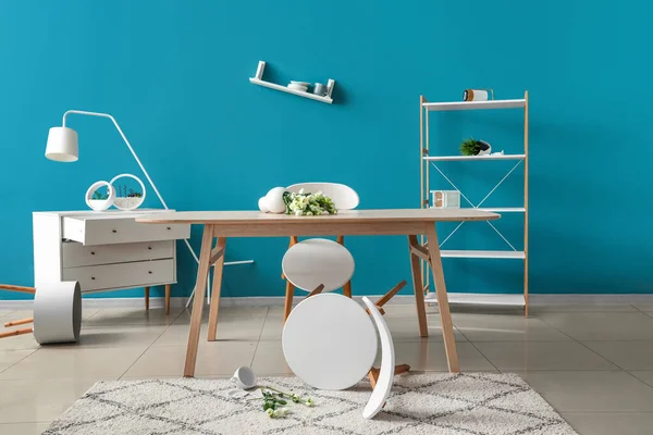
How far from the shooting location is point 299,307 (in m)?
2.13

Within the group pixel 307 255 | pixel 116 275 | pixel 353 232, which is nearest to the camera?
pixel 353 232

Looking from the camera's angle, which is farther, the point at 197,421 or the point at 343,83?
the point at 343,83

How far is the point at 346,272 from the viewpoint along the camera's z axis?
2.93 meters

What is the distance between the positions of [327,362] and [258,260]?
190cm

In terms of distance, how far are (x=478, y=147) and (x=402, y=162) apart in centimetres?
51

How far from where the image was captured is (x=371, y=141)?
3.97 metres

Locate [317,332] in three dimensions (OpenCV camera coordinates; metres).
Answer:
(-0.03, 0.39, 2.14)

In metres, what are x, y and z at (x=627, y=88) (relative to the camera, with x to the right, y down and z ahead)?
(1.88, -0.81, 3.90)

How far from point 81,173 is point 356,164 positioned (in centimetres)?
173

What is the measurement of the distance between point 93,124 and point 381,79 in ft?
6.03

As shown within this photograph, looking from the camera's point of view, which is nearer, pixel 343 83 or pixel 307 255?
pixel 307 255

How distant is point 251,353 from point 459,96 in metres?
2.16

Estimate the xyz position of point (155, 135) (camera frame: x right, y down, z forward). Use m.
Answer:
(-1.08, -0.52, 3.94)

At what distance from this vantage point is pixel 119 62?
392 cm

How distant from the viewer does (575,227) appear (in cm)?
393

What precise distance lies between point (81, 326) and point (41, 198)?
1.07 metres

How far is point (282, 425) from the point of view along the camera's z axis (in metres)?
1.84

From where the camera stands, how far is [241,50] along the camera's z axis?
3949mm

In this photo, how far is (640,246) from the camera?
3934 mm

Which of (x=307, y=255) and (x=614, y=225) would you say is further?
(x=614, y=225)

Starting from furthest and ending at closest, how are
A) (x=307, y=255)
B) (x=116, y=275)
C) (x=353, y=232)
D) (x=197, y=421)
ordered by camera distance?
(x=116, y=275) → (x=307, y=255) → (x=353, y=232) → (x=197, y=421)

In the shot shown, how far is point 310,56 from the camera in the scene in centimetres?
395
